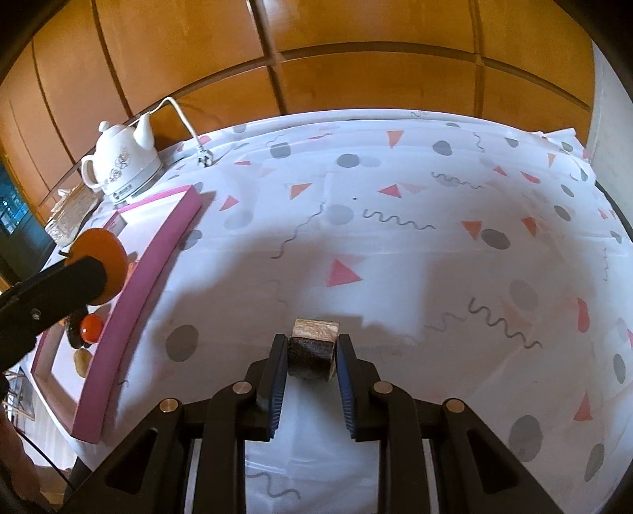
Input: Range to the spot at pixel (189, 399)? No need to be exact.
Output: 5 in
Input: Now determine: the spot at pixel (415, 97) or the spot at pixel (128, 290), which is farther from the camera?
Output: the spot at pixel (415, 97)
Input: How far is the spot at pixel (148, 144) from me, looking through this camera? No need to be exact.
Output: 14 in
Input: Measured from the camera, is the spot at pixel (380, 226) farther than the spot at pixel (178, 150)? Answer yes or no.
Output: no
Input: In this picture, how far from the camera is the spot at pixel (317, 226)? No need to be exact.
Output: 9 in
